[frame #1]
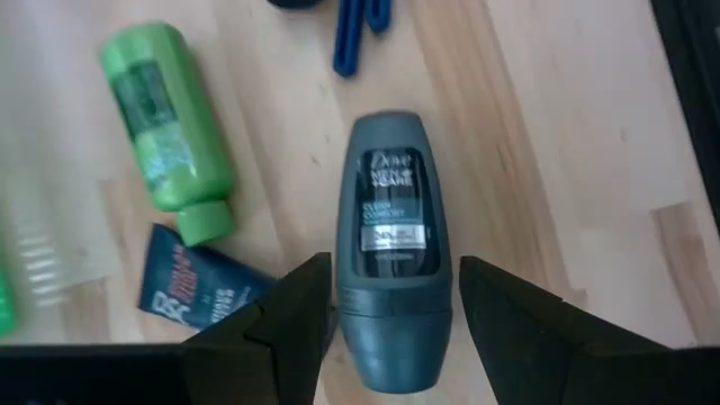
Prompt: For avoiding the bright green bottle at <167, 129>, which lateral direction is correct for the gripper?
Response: Right.

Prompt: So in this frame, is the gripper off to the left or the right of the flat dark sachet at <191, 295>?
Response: Right.

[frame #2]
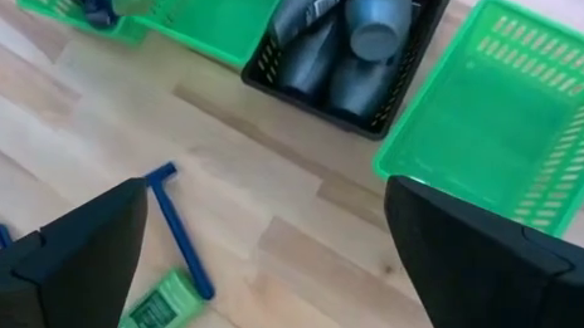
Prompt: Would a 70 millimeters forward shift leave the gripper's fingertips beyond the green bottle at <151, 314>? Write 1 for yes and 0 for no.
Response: 0

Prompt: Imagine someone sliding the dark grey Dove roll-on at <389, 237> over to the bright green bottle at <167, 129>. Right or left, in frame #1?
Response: Left.

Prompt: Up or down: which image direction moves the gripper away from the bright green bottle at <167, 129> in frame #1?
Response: Down.

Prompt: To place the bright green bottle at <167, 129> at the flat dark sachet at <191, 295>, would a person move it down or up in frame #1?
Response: Down.

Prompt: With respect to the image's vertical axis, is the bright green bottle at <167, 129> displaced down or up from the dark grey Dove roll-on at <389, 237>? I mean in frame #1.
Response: Up.

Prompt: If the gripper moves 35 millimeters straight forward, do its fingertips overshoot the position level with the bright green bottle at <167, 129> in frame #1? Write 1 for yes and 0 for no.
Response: 0

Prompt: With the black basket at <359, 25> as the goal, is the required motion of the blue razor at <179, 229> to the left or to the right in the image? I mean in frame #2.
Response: Right.

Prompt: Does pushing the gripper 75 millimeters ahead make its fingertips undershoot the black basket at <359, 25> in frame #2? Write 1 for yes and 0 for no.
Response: 1

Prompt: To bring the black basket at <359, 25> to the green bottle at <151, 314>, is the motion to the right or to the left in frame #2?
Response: Left.

